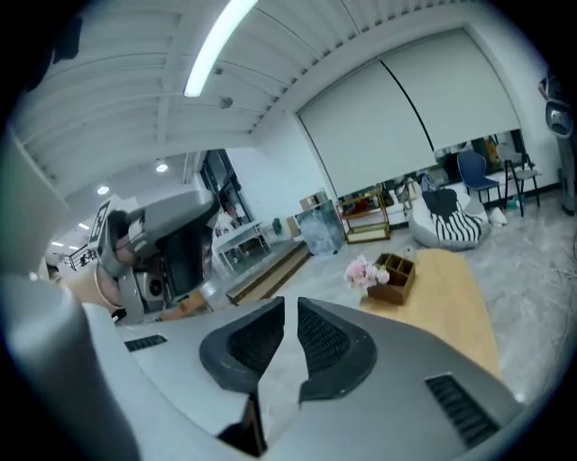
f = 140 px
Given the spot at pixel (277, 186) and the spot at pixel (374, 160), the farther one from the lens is the spot at pixel (277, 186).
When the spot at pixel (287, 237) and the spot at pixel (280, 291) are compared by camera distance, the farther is the spot at pixel (287, 237).
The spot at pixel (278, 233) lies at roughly 3.25m from the camera.
